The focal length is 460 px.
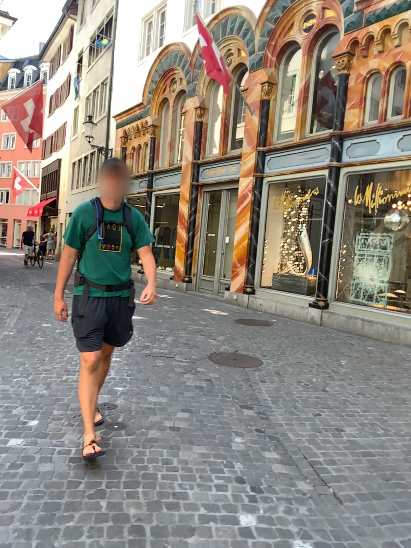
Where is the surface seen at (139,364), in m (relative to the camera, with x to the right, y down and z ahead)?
(-0.73, 1.00, 4.98)

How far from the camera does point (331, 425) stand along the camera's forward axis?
12.3 feet

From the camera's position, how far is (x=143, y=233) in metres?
3.18

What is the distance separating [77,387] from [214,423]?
1142 millimetres

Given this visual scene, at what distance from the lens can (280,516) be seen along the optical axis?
241 centimetres

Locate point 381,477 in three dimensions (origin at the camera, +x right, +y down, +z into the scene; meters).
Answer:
(1.12, 1.32, 2.94)

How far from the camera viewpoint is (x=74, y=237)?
302 cm

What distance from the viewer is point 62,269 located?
3.11m

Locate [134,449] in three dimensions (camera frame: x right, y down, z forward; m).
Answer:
(-0.46, 1.15, 2.95)

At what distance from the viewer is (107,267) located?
3.06 metres

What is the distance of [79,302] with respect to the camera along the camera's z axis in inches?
119

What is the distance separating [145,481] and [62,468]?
0.50 meters

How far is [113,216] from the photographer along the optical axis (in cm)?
307

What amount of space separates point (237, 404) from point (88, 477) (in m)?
1.77

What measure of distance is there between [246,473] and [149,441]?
699 mm

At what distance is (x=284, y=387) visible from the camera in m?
4.69

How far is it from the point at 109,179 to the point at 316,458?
2.33m
